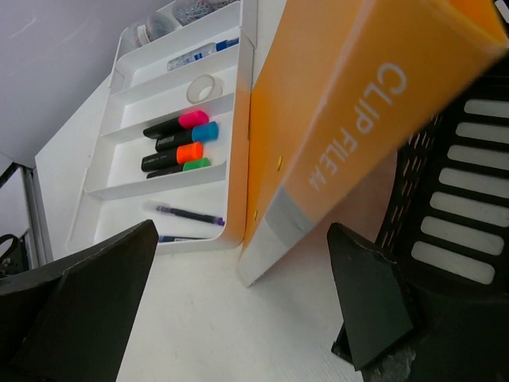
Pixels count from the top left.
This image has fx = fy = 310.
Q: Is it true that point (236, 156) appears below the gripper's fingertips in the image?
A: no
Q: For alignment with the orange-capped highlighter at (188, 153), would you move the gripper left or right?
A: left
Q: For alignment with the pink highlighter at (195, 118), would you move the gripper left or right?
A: left
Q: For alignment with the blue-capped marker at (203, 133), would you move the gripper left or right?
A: left
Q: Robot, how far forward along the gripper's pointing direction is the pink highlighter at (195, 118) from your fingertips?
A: 26.3 cm
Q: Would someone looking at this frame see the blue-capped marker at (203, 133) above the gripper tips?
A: yes
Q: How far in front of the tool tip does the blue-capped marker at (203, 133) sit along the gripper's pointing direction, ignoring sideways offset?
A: 24.2 cm
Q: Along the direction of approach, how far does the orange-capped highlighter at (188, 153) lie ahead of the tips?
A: 22.2 cm
